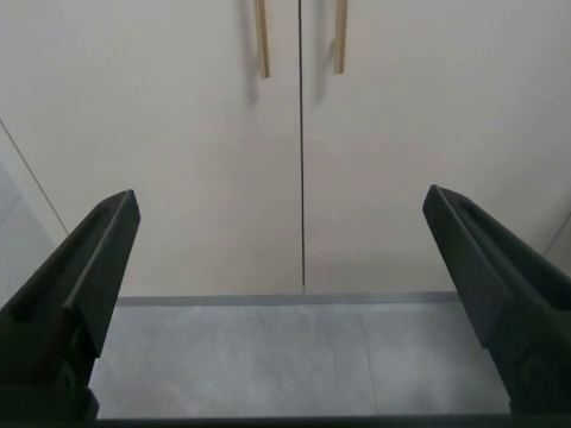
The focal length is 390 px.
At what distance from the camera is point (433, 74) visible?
1.473 ft

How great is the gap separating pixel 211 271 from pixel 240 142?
0.281 m

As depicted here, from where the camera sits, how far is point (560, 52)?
1.444ft

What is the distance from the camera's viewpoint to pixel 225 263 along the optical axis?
673 mm

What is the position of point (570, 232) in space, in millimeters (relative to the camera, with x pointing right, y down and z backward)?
(448, 29, -645)

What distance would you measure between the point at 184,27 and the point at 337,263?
1.451ft

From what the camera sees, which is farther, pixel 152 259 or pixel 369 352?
pixel 369 352

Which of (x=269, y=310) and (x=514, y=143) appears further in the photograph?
(x=269, y=310)

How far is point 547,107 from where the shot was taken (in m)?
0.487

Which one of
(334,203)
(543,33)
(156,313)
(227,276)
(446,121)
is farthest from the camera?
(156,313)

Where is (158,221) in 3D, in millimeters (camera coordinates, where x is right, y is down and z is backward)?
(-200, 12, -599)

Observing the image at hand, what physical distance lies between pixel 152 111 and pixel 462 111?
0.375 meters

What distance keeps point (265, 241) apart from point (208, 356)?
1.006 ft

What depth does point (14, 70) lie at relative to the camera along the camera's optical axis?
1.388 ft

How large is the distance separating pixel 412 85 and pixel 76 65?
38.2 cm

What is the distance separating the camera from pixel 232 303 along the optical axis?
85.3 cm

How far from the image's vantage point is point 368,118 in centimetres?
48.6

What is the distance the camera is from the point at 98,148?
1.638 ft

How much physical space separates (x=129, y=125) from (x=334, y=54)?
26.3cm

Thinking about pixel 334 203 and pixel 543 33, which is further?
pixel 334 203

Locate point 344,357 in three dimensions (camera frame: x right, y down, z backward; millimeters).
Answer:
(115, 282, -773)

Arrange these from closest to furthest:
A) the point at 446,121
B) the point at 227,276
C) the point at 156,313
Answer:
the point at 446,121 → the point at 227,276 → the point at 156,313

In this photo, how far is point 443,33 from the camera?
417 millimetres
